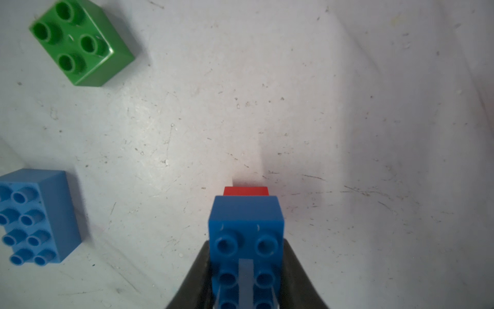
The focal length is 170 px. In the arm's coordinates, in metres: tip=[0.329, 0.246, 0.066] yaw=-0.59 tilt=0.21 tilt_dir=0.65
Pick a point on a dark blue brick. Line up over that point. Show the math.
Dark blue brick: pixel (245, 227)
Going straight down, the gripper lands at: (245, 250)
Error right in the picture ≈ -0.001 m
Error up in the picture ≈ 0.026 m
Picture right, in the arm's axes = (cos(yaw), sin(yaw)) = (cos(-0.59), sin(-0.59)) = (0.831, -0.556)
Picture up, in the arm's axes = (-sin(yaw), cos(yaw)) = (0.556, 0.831)
Move = error right × picture right + error up × picture up = -0.001 × (0.831, -0.556) + 0.026 × (0.556, 0.831) = (0.014, 0.022) m
Target = tip + move = (0.329, 0.246) + (0.014, 0.022) = (0.343, 0.268) m
Length of the move = √(0.014² + 0.022²) = 0.026 m
Lined up before the move (within 0.02 m)? 0.026 ≥ 0.02, so no
